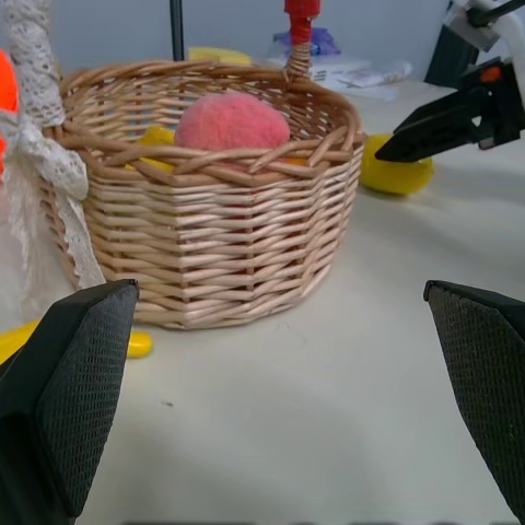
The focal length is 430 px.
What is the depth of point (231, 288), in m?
0.233
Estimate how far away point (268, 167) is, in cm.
19.9
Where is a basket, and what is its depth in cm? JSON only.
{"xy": [228, 237], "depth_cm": 21.2}
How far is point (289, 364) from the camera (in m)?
0.218
